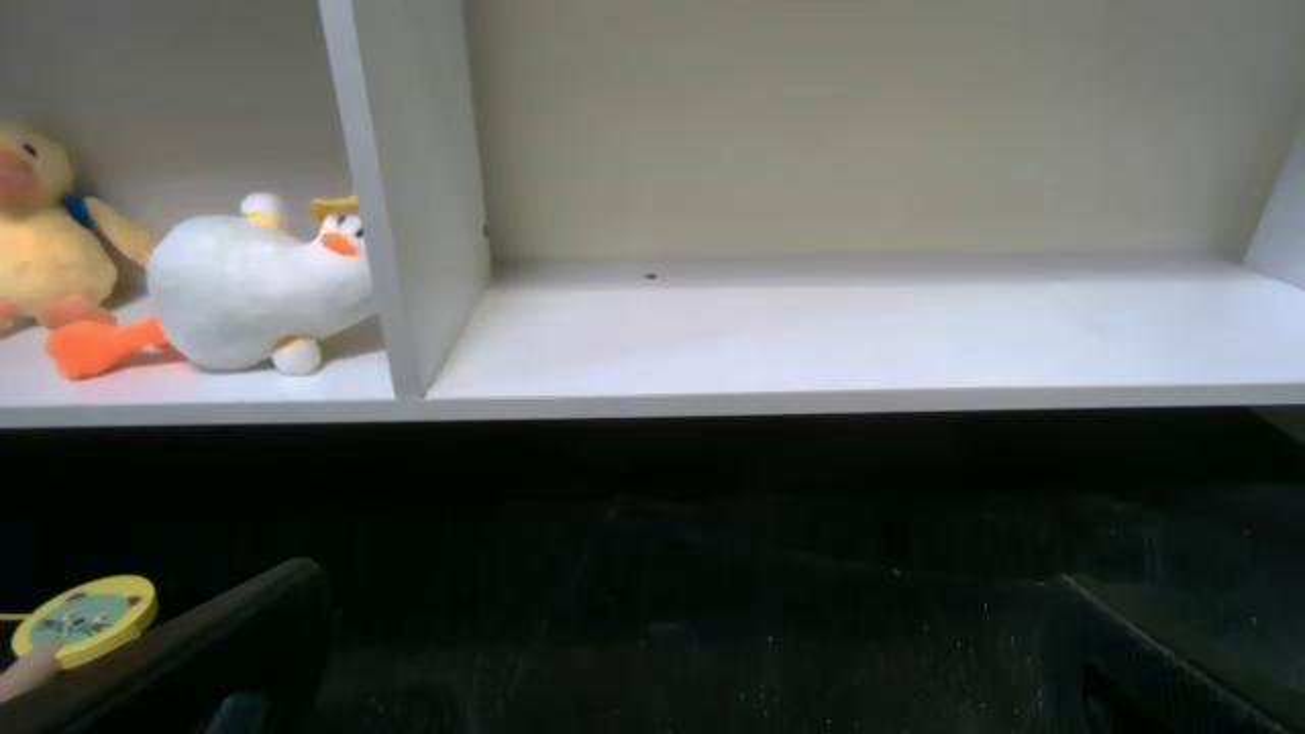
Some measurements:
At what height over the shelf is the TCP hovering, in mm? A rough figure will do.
86 mm
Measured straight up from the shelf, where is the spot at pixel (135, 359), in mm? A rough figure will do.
0 mm
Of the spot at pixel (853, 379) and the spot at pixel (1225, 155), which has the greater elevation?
the spot at pixel (1225, 155)
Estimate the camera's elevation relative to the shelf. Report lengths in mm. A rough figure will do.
160 mm
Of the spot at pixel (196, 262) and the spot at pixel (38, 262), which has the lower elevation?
the spot at pixel (38, 262)
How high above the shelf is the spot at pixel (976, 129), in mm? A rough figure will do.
89 mm
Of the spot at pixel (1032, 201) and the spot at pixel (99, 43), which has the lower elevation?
the spot at pixel (1032, 201)
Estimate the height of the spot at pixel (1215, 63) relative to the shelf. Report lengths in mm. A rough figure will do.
130 mm
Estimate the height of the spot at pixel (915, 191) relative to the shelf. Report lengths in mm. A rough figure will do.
47 mm
